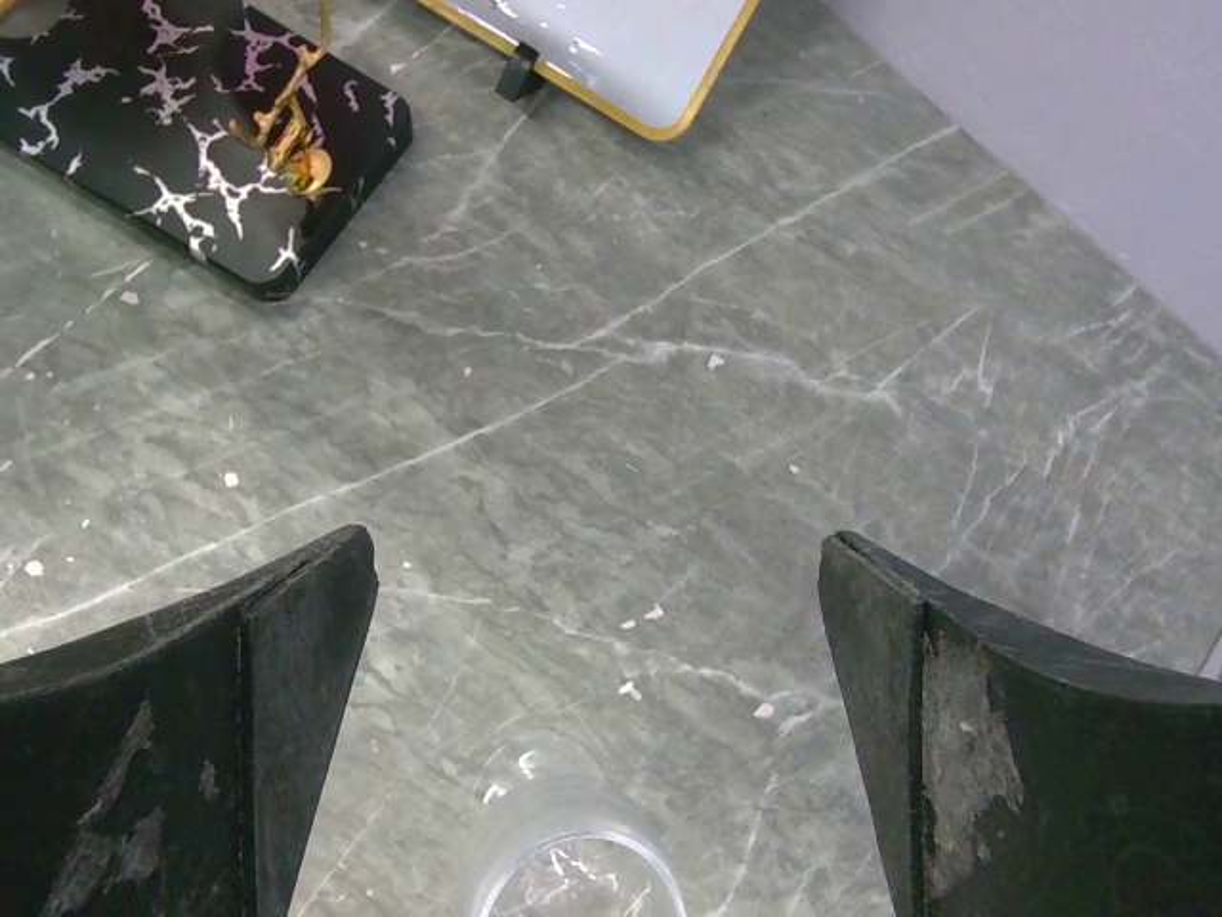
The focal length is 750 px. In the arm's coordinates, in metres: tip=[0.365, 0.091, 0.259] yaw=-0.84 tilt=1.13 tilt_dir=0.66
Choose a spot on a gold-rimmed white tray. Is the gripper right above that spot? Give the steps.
Gold-rimmed white tray: at (642, 62)
Where the gripper would land: (541, 599)
Gap right in the image ≈ 0.044 m
Gap up in the image ≈ 0.296 m
Image right, in the arm's axes = (cos(yaw), sin(yaw)) = (cos(-0.84), sin(-0.84)) = (0.667, -0.745)
Image up, in the arm's axes = (-sin(yaw), cos(yaw)) = (0.745, 0.667)
Move = gap right · image right + gap up · image up = 0.044 · (0.667, -0.745) + 0.296 · (0.745, 0.667) = (0.250, 0.165) m
New position = tip + move = (0.365, 0.091) + (0.250, 0.165) = (0.615, 0.256) m
Length of the move = √(0.250² + 0.165²) = 0.300 m
Lined up (within 0.02 m)? 0.300 ≥ 0.02, so no
